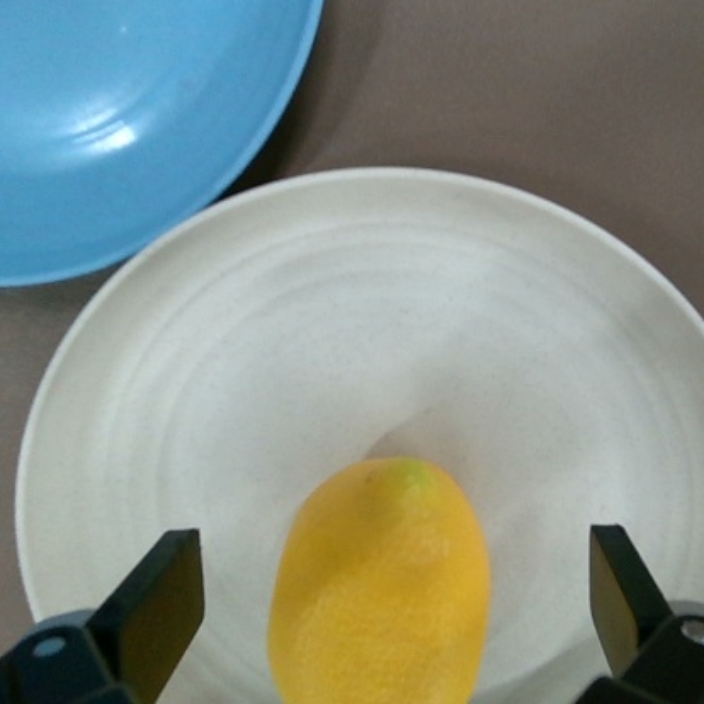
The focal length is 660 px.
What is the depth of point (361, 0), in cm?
19.3
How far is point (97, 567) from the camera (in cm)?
20.6
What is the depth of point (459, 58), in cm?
19.6
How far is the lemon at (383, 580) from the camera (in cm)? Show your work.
Actual size ≈ 5.7 cm
Opposite edges: (276, 580), (488, 580)
Size in pixels = 488 − 276 = 212 px
Depth = focal length × actual size ÷ size in pixels = 660 × 5.7 ÷ 212 = 17.7 cm
